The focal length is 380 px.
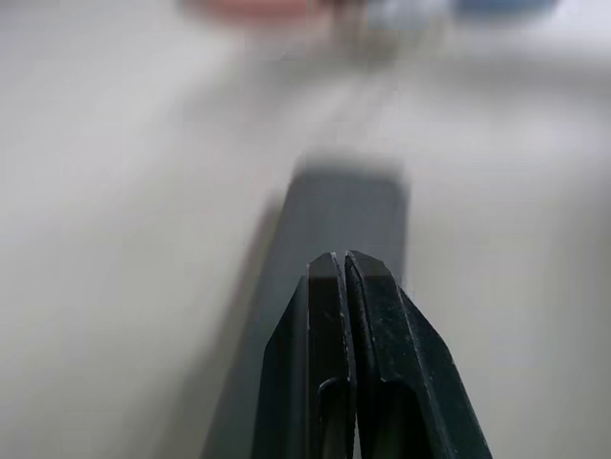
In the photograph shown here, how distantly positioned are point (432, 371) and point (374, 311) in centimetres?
1.3

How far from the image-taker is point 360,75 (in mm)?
285

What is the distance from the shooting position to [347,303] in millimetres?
75

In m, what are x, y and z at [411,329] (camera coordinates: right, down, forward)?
(0.018, 0.017, 0.066)

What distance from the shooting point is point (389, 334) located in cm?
6.3

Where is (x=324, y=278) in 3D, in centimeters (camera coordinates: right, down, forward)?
(0.4, 1.0, 7.6)

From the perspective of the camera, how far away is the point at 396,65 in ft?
0.95

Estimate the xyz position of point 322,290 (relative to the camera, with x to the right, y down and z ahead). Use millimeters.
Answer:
(3, 12, 73)

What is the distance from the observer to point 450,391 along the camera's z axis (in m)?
0.06

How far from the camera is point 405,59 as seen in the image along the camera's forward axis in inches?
11.64

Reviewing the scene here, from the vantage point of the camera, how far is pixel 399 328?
2.55 inches

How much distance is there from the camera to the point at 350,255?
8.6 centimetres

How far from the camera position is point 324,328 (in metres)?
0.06

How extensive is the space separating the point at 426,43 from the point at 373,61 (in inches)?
2.02
